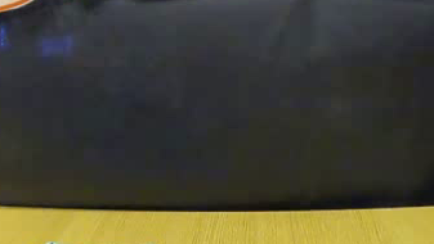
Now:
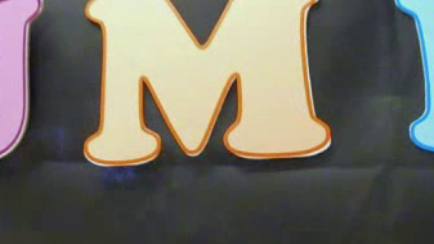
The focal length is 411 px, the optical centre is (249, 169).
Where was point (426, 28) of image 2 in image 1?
out of view
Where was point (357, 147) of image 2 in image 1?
out of view
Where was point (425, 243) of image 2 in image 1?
[358, 88]
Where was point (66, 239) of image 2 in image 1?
out of view
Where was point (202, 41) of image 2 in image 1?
out of view
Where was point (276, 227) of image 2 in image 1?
[177, 68]
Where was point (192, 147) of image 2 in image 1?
out of view
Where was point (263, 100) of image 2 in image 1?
out of view
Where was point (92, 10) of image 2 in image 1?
out of view
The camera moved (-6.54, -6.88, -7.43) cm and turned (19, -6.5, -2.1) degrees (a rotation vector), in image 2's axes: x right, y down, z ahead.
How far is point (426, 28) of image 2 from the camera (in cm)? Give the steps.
Match in image 1: out of view, so can't triangulate
Estimated depth ≈ 54.9 cm
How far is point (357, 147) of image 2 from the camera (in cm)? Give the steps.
Match in image 1: out of view, so can't triangulate
Estimated depth ≈ 55.2 cm
